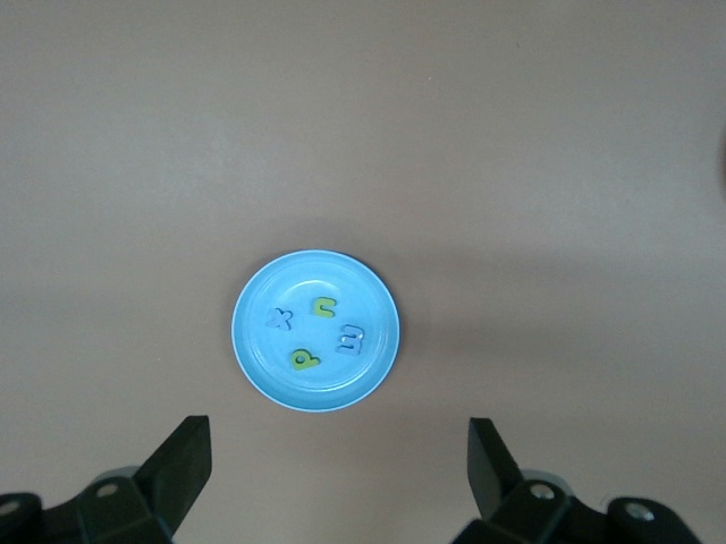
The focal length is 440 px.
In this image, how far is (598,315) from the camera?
56.3 cm

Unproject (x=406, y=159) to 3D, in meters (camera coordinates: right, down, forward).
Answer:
(0.048, -0.141, 0.526)

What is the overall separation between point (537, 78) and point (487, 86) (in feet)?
0.199

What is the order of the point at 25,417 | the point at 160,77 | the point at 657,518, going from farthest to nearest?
the point at 25,417 > the point at 160,77 > the point at 657,518

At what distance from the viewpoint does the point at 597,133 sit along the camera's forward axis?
20.88 inches

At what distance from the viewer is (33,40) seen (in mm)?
491

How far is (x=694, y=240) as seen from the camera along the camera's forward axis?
0.554 meters

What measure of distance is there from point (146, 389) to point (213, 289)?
156 mm

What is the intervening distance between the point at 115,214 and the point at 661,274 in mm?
683

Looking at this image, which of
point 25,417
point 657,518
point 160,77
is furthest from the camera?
point 25,417

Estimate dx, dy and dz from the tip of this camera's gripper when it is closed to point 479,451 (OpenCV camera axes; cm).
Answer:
(4.5, -0.8, -2.9)

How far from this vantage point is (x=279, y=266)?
525 millimetres

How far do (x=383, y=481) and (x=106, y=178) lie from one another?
1.687 feet

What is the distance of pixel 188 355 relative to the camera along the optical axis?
54.8cm

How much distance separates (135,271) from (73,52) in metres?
0.256

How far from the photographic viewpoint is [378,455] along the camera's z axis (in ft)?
1.892

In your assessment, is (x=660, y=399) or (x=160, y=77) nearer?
(x=160, y=77)

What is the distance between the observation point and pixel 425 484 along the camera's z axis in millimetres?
585

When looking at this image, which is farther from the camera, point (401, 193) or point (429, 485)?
point (429, 485)

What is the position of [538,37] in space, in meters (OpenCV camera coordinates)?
(0.201, -0.281, 0.512)

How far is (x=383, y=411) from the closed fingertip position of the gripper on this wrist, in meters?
0.421

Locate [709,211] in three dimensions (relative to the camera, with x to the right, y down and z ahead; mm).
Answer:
(432, -83, 549)

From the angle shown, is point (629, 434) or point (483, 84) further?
point (629, 434)

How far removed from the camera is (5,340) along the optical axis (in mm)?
537

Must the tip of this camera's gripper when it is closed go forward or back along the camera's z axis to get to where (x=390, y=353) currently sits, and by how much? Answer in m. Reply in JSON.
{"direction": "forward", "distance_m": 0.369}

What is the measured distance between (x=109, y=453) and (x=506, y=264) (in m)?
0.562

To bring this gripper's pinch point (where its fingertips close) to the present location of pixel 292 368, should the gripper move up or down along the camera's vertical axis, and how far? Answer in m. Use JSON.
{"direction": "down", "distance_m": 0.053}
